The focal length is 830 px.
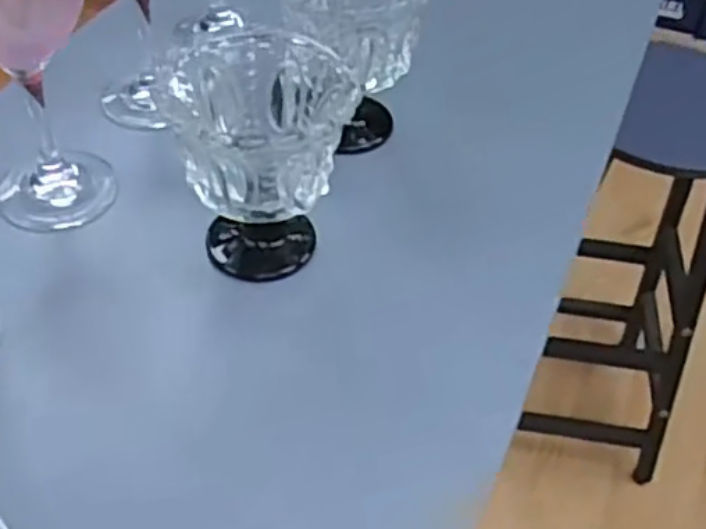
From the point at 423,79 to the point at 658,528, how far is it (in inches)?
38.30

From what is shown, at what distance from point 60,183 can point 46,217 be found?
0.025m

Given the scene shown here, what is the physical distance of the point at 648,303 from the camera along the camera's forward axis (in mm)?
1443

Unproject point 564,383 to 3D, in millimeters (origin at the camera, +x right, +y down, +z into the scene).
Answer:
(387, 218, 1545)

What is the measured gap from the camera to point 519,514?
4.380 feet

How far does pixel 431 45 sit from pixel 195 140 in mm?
365

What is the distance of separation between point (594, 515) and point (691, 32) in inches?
57.39

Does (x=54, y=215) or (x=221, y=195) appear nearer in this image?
(x=221, y=195)

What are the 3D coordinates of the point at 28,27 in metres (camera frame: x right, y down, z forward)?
(-0.169, -0.123, 0.425)

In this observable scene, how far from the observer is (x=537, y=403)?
1.551 meters

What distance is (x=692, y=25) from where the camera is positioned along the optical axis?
226.8cm

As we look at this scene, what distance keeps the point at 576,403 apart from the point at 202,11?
45.31 inches

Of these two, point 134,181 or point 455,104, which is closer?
point 134,181

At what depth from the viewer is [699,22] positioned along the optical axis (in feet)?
7.400

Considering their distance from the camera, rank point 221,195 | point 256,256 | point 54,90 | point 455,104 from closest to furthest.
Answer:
point 221,195
point 256,256
point 54,90
point 455,104

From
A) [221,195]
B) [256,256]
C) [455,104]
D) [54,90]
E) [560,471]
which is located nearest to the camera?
[221,195]

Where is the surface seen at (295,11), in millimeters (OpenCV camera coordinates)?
(-33, -145, 473)

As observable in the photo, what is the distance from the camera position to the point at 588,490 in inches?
54.94

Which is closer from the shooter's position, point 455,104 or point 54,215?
point 54,215

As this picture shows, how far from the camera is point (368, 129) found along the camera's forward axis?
1.773ft

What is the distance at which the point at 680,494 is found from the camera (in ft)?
4.644

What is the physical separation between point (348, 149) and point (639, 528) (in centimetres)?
106.8

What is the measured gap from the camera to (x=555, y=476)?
55.16 inches
